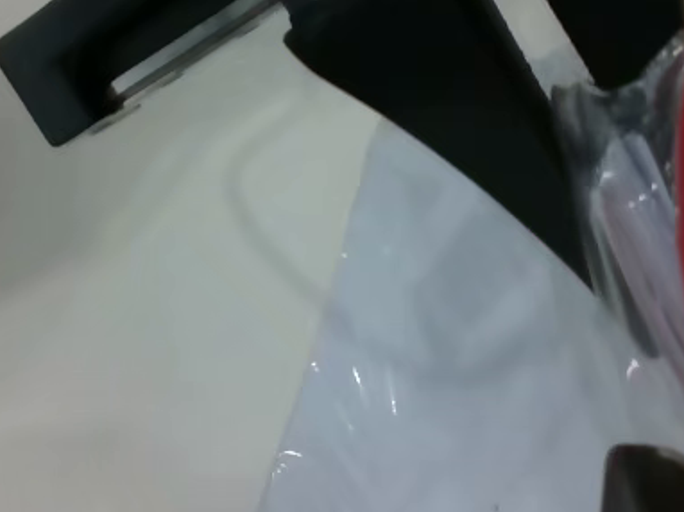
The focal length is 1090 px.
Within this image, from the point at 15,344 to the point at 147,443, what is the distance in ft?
0.26

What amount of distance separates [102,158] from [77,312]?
0.06 meters

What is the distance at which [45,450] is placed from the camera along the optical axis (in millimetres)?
372

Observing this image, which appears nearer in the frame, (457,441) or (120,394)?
(457,441)

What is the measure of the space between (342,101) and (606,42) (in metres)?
0.19

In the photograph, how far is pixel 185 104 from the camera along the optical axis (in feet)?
1.32

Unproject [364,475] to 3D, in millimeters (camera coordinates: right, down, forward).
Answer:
(6, 62, 310)

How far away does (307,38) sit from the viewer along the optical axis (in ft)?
0.57

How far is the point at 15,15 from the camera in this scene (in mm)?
476

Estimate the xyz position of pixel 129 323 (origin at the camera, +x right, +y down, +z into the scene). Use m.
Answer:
(-0.073, 0.023, 0.375)

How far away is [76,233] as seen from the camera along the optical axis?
0.41 meters

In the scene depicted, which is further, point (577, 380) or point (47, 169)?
point (47, 169)

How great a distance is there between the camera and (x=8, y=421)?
1.265ft

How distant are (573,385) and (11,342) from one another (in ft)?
0.70

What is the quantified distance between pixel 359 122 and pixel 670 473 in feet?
0.83

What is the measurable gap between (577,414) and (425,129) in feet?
0.43

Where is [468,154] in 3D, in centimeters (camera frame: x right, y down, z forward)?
(2.1, -1.7, 18.1)

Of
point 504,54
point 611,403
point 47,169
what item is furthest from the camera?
point 47,169

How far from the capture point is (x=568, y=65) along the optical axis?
1.072 feet

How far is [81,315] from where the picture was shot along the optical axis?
1.271 feet

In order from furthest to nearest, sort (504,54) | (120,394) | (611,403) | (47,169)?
(47,169)
(120,394)
(611,403)
(504,54)

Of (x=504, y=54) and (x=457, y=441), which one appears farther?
(x=457, y=441)

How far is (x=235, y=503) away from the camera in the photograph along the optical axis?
32.7 centimetres
